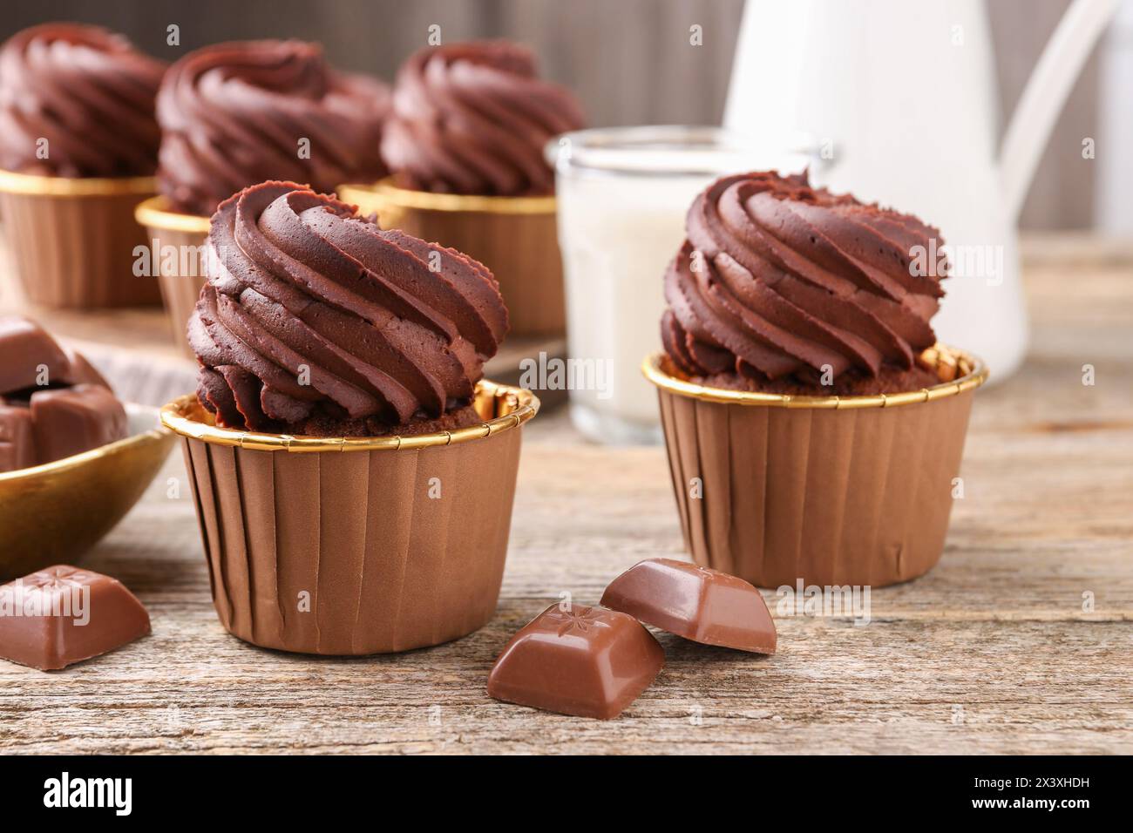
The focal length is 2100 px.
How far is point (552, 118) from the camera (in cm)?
57.2
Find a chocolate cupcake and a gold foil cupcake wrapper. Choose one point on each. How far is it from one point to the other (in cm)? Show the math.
Chocolate cupcake: at (366, 396), depth: about 35.4 cm
Gold foil cupcake wrapper: at (484, 400), depth: about 39.1 cm
Difference in the image plane: about 1.8 cm
Depth difference = 39.1 - 35.4 = 3.7 cm
Straight-line distance = sqrt(difference in the image plane^2 + depth difference^2) = sqrt(1.8^2 + 3.7^2) = 4.1 cm
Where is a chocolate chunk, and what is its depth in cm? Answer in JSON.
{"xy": [695, 604], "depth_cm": 35.7}
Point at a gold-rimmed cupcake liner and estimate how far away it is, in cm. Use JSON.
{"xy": [356, 527], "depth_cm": 35.5}
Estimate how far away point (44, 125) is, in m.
0.57
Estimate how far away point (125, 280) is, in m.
0.60
